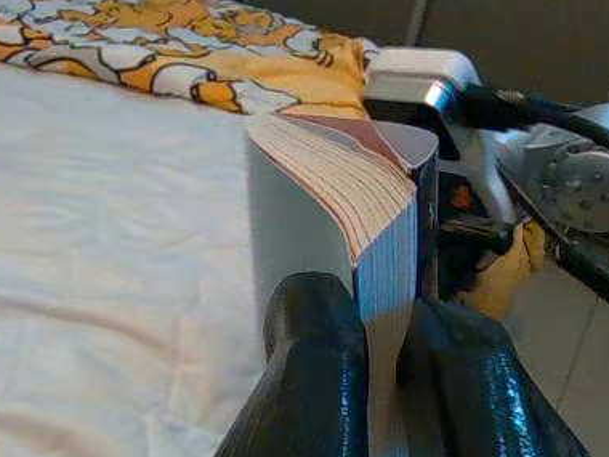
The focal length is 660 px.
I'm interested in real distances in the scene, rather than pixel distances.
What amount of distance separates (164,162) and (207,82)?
0.227m

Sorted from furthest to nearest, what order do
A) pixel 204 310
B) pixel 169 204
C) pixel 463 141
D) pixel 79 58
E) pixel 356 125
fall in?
1. pixel 79 58
2. pixel 169 204
3. pixel 204 310
4. pixel 463 141
5. pixel 356 125

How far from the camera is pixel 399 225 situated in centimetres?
10.4

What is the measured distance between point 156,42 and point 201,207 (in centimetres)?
55.4

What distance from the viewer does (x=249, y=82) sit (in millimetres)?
1037

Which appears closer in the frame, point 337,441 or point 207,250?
point 337,441

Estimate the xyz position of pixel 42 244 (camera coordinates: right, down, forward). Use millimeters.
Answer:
(-246, 15, 610)

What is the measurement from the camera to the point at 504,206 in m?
0.303

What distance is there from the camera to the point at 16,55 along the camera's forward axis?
0.974 m

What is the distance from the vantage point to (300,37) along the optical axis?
4.395ft

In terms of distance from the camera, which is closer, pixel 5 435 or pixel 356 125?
pixel 356 125

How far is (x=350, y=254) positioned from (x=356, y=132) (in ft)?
0.198

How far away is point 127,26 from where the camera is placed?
1.223 metres

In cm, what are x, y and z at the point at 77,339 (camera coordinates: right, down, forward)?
(-17.8, 8.7, 50.8)

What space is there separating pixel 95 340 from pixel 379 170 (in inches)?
17.21

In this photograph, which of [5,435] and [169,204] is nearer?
[5,435]

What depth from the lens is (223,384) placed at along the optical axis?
52.2 cm

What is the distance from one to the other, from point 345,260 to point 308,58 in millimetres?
1100

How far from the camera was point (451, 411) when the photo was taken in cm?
6.8

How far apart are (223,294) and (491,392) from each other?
0.547 meters

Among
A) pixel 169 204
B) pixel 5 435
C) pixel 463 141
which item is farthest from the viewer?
pixel 169 204

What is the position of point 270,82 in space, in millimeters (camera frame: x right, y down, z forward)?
(-56, -236, 1062)

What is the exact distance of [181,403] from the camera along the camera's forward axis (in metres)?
0.489
